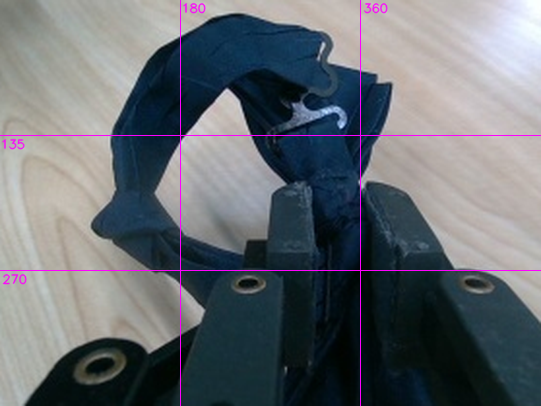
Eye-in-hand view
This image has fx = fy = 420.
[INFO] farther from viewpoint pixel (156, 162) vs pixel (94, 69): Pixel (94, 69)
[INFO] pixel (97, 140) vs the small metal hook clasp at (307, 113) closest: The small metal hook clasp at (307, 113)
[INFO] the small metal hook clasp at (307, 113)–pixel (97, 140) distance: 4.3 inches
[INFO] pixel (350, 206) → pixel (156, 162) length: 2.5 inches
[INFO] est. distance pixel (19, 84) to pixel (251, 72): 5.9 inches
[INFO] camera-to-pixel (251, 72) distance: 4.5 inches
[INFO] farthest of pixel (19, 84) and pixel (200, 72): Pixel (19, 84)
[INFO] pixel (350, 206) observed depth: 3.8 inches
